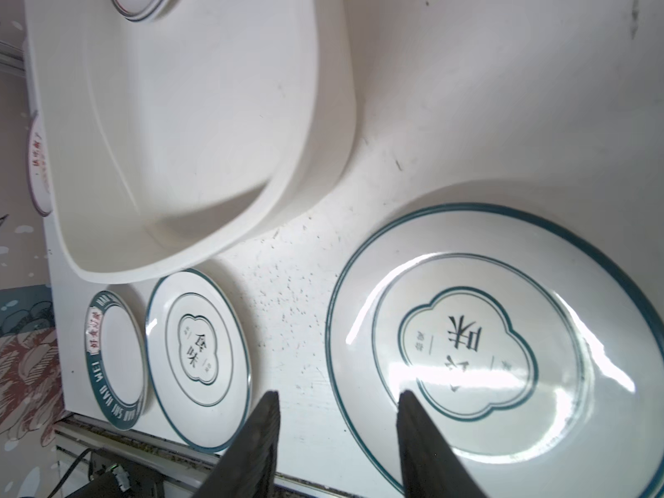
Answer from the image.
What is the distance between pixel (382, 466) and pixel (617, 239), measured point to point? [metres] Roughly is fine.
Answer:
About 0.19 metres
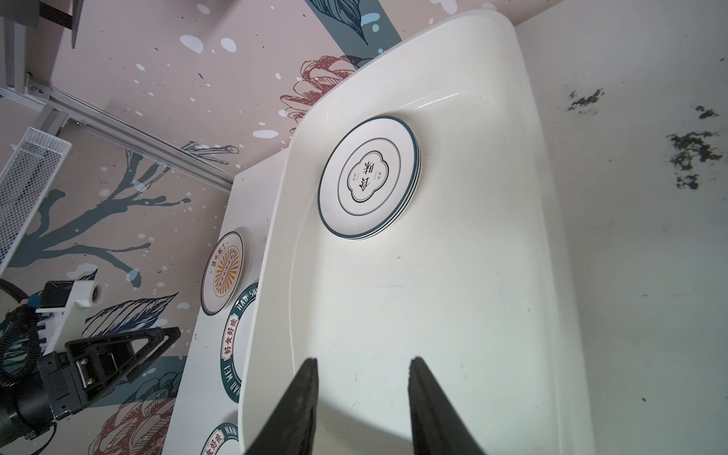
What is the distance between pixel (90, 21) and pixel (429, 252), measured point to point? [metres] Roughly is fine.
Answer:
About 0.61 metres
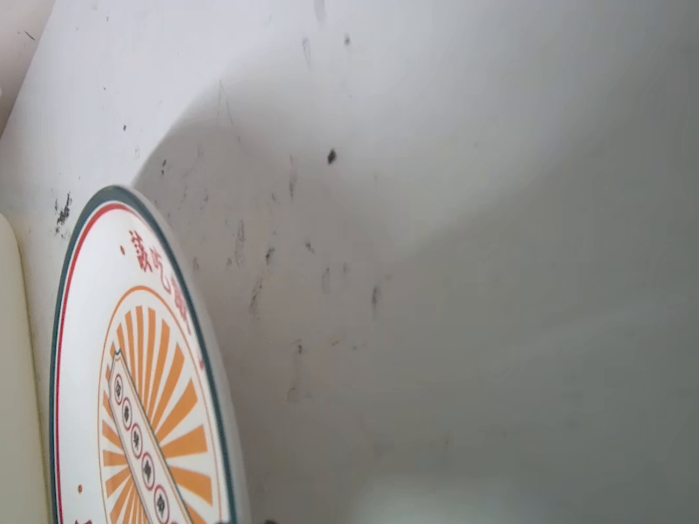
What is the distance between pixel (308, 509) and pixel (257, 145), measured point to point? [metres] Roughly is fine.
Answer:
About 0.11 metres
